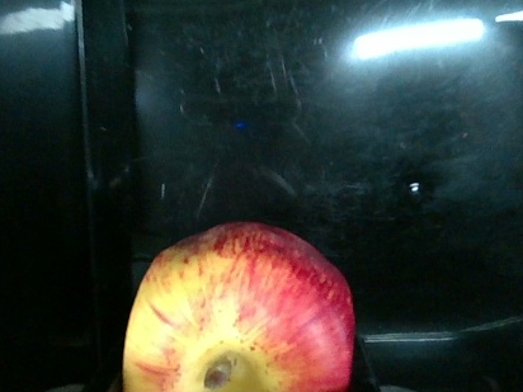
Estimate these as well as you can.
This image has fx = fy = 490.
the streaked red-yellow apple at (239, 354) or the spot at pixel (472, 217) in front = streaked red-yellow apple at (239, 354)
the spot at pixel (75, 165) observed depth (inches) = 8.5
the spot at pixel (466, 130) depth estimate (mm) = 222
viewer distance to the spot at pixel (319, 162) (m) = 0.225
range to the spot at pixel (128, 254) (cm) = 23.3
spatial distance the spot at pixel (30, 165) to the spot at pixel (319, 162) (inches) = 4.7
